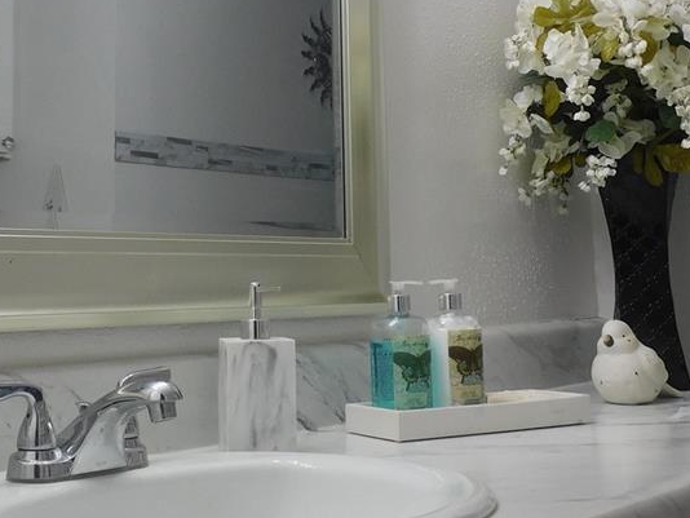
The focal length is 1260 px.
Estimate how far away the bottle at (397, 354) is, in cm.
152.8
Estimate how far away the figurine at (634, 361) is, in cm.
186.5
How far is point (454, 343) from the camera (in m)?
1.542
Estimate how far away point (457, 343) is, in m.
1.542
